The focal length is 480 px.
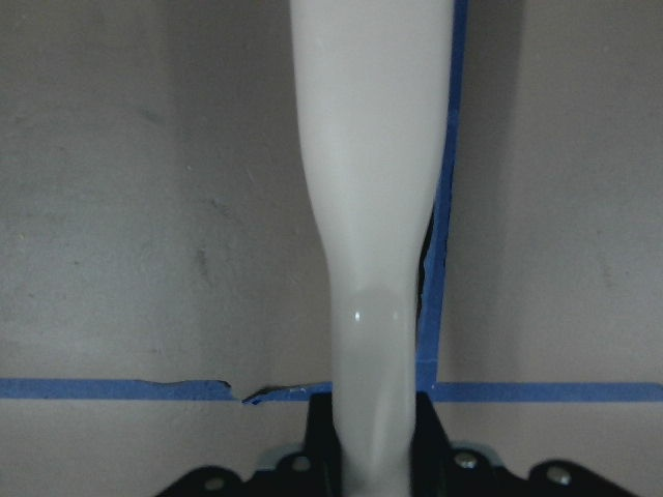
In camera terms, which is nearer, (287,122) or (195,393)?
(287,122)

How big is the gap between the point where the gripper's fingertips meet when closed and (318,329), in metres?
0.051

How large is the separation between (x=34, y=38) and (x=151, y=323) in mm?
113

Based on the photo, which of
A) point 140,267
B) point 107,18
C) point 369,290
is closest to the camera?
point 369,290

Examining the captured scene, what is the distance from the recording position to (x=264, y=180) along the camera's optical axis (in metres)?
0.181

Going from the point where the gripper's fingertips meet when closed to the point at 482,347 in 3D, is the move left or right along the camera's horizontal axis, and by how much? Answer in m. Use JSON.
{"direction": "right", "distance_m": 0.050}

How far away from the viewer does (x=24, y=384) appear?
20.5 centimetres

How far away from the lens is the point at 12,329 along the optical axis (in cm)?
19.8

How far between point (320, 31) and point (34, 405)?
20.0cm

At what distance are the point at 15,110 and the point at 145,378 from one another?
0.382 ft

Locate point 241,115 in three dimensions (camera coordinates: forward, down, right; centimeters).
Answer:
(17.4, -4.7, -3.5)

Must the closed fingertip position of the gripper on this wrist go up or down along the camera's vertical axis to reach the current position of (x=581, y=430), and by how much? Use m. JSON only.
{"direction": "down", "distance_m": 0.024}

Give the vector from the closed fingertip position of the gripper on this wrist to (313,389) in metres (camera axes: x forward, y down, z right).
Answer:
(0.048, 0.003, -0.021)

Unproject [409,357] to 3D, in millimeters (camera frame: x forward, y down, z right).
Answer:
(131, 31, 20)

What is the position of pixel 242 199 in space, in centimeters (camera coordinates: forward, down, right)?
(18.3, -1.8, -3.6)

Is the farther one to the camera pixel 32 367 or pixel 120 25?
pixel 32 367

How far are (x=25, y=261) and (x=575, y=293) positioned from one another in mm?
222

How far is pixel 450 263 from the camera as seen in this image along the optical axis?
7.55 inches

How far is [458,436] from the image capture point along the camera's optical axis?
216 mm

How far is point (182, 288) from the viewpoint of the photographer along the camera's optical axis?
19.3 centimetres

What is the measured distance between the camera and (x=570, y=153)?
0.180 m

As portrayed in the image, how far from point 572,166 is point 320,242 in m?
0.100

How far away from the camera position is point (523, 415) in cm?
21.3

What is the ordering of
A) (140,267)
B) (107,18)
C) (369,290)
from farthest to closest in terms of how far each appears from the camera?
(140,267) → (107,18) → (369,290)

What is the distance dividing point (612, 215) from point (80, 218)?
0.207m

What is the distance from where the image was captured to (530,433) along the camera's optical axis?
0.709 ft
